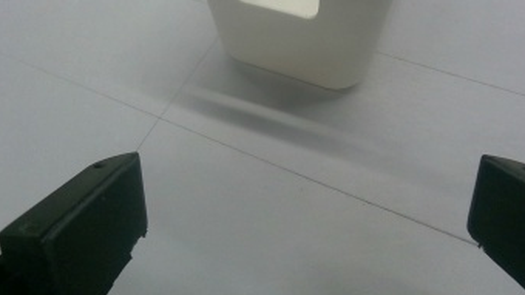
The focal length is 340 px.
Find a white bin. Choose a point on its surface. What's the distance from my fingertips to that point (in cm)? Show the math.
Where the fingertips would meet: at (300, 173), depth ≈ 11.2 cm
White bin: at (298, 13), depth ≈ 14.7 cm
Ahead = object depth - fingertip depth = 14.7 - 11.2 = 3.5 cm
Right of the fingertips ≈ 0.2 cm
Down from the fingertips ≈ -6.8 cm
Total distance = sqrt(ahead^2 + right^2 + down^2) = sqrt(3.5^2 + 0.2^2 + (-6.8)^2) = 7.7 cm
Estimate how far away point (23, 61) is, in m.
0.218
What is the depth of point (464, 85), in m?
0.190
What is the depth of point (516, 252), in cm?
7.8
